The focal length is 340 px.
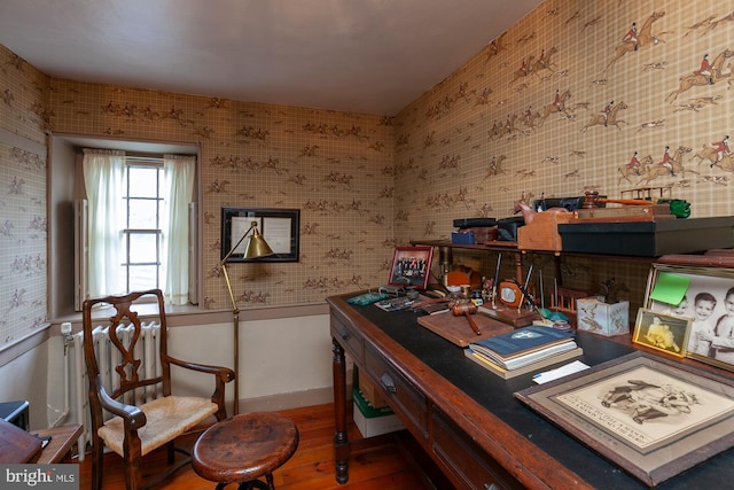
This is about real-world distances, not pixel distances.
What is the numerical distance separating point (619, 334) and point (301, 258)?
2.06m

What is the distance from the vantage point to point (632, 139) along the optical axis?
114cm

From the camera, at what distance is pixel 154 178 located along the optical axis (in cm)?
259

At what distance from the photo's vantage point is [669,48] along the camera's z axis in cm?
104

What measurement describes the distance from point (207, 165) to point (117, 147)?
64 cm

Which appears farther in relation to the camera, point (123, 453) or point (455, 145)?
point (455, 145)

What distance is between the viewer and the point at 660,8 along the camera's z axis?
1.06 m

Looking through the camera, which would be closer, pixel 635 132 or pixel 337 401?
pixel 635 132

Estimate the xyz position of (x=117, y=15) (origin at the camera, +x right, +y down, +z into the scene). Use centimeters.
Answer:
(-108, -99, 148)

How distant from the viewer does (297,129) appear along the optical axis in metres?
2.62

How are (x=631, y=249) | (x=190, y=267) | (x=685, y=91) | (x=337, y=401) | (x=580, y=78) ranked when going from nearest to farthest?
(x=631, y=249), (x=685, y=91), (x=580, y=78), (x=337, y=401), (x=190, y=267)

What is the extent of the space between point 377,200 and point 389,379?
6.21 ft

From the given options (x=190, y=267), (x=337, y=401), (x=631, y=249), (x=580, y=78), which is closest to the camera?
(x=631, y=249)

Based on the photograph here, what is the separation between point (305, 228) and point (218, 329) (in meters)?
0.96

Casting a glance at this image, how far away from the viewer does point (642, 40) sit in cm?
111

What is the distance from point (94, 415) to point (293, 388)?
1.23 m

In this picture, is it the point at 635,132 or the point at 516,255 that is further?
the point at 516,255

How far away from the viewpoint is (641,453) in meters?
0.54

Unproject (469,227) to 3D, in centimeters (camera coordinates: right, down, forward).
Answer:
(47, -8, 157)

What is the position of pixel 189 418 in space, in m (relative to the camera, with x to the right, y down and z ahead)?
(-0.90, 0.88, 1.73)

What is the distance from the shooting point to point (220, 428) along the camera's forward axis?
4.64 feet

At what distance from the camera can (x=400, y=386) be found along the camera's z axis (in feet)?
3.51

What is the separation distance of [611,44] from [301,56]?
1.42 meters
